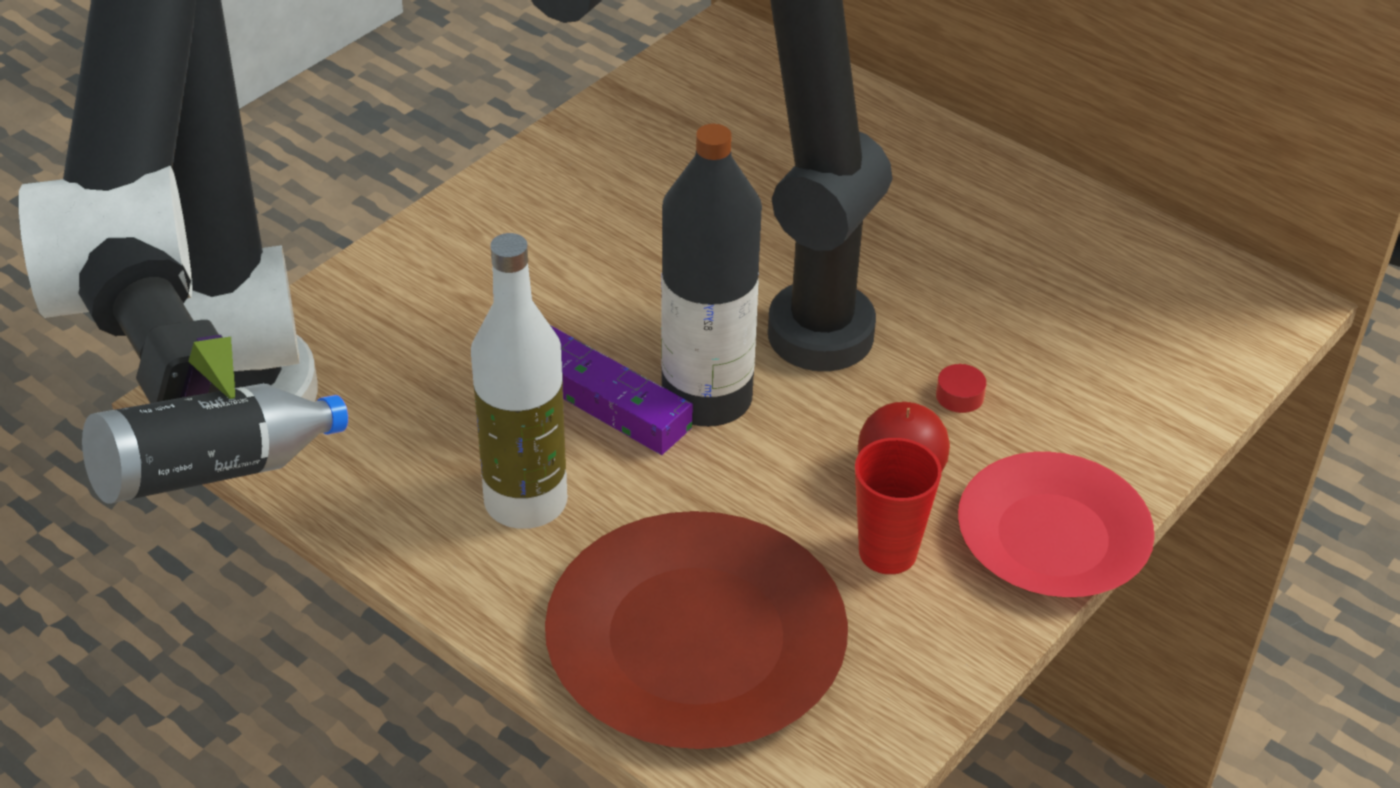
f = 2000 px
How much farther from the camera is pixel (x=389, y=675) than the box near (x=622, y=396) (feet)? A rough figure will do. Reply in plain English. My estimate is 3 ft.
At what distance from the camera does the plate near (x=1056, y=524) appear (feet)? A rough figure will do. Reply in plain English. That's 6 ft.
Depth estimate for pixel (x=290, y=264), please. (in feet) A rough figure will do. Reply in plain English. 11 ft from the camera.
Quick one: depth of pixel (x=172, y=489) (feet)? A rough figure will do. Reply in plain English. Looks like 5 ft.
